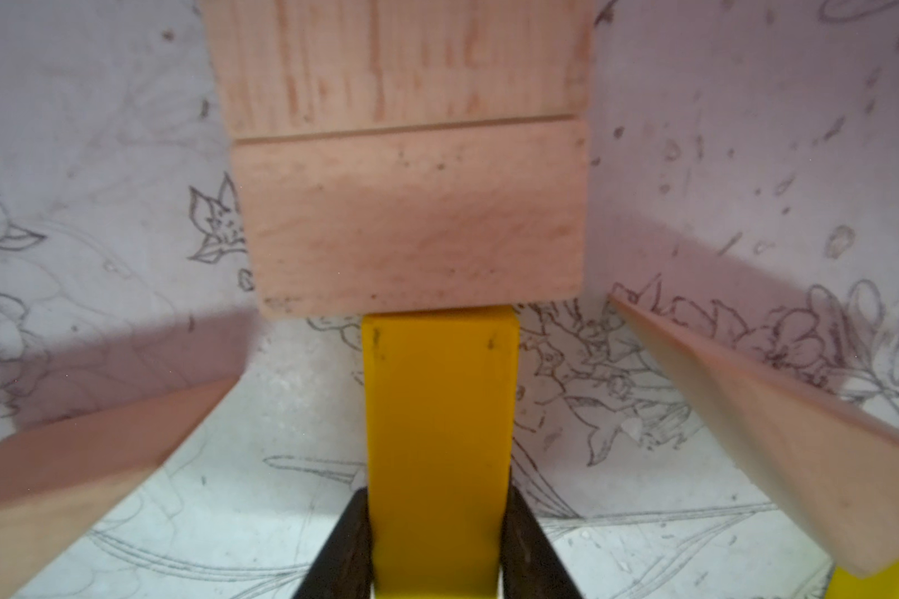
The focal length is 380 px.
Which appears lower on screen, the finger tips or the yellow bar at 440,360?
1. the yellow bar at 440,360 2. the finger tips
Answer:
2
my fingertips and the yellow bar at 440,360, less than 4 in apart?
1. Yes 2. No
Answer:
1
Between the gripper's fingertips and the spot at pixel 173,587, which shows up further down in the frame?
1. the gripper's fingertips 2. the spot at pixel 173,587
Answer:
2
